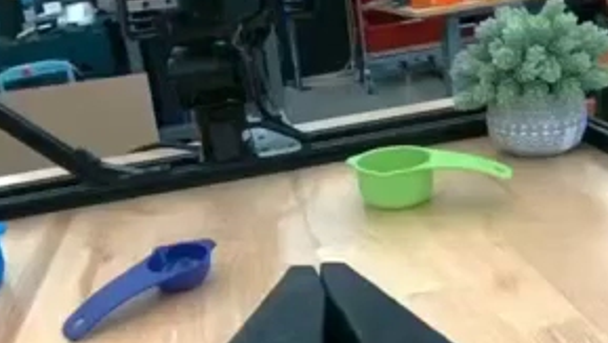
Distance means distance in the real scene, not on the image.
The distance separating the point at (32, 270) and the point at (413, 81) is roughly 3.73 metres.
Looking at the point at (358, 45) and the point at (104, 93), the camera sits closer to the point at (104, 93).
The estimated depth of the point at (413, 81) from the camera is 4.16 metres.
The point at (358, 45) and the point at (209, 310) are 3.74 metres apart.
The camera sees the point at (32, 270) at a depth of 0.59 metres.
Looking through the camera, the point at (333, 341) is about 0.09 metres away.
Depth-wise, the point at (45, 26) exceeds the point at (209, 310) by 2.70 metres.
